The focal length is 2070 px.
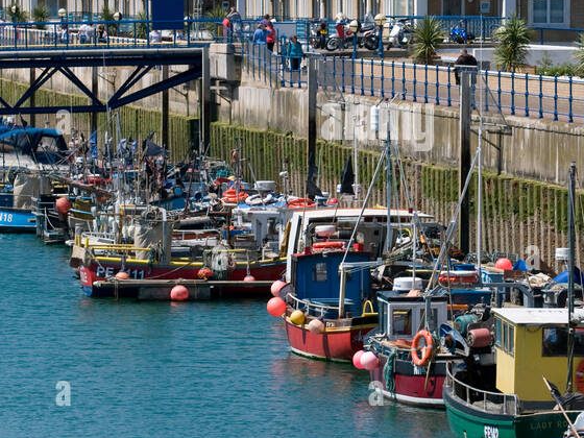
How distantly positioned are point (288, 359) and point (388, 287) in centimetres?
283

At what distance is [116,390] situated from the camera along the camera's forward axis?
44.1 meters

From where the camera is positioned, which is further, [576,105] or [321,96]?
[321,96]

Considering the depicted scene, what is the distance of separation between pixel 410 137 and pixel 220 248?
27.8ft

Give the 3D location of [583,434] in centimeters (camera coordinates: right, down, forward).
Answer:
(451, 333, 3199)

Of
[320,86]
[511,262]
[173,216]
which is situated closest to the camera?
[511,262]

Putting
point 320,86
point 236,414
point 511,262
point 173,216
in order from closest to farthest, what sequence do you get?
point 236,414
point 511,262
point 173,216
point 320,86

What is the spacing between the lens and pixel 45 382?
4535 cm

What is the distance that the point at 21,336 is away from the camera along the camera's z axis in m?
51.6

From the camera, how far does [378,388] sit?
41395mm

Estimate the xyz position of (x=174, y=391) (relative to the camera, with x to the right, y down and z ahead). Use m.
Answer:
(-2.46, 3.62, 43.76)

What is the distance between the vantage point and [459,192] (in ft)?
191

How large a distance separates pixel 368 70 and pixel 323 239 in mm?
24035

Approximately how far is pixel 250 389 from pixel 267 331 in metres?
8.09

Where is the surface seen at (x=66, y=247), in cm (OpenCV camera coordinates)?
(-771, 98, 7123)

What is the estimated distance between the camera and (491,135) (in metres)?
57.7

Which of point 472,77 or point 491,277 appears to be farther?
point 472,77

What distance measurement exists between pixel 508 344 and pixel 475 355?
2.57m

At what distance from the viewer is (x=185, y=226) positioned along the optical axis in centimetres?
6227

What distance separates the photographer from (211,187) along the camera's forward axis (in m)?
73.0

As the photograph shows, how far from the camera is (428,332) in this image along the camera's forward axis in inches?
1610

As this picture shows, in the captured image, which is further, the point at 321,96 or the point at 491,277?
the point at 321,96

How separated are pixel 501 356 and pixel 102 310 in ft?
71.6
